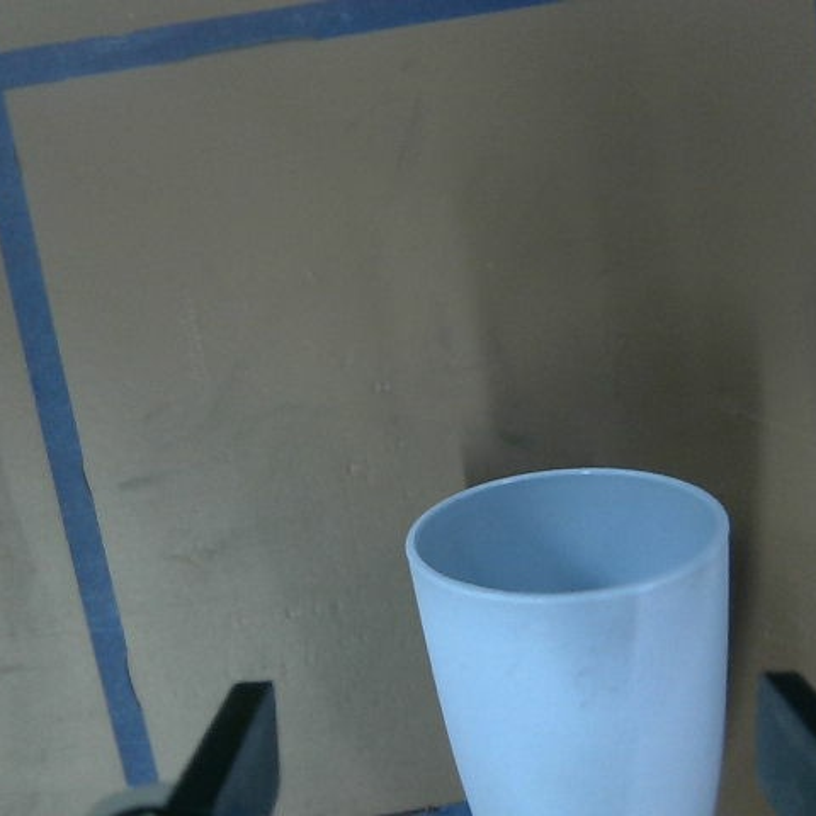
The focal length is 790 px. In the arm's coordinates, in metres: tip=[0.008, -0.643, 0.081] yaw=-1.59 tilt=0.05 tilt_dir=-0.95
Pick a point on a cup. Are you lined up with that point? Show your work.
Cup: at (577, 646)
Where the gripper would land: (505, 671)
Error right in the image ≈ 0.015 m
Error up in the image ≈ 0.007 m
Image right, in the arm's axes = (cos(yaw), sin(yaw)) = (cos(-1.59), sin(-1.59)) = (-0.019, -1.000)
Image up, in the arm's axes = (-sin(yaw), cos(yaw)) = (1.000, -0.019)
Move = error right × image right + error up × image up = 0.015 × (-0.019, -1.000) + 0.007 × (1.000, -0.019) = (0.007, -0.015) m
Goal = tip + move = (0.008, -0.643) + (0.007, -0.015) = (0.015, -0.658) m
Distance to move = √(0.007² + (-0.015)²) = 0.017 m
Lined up (within 0.02 m)? 0.017 < 0.02, so yes
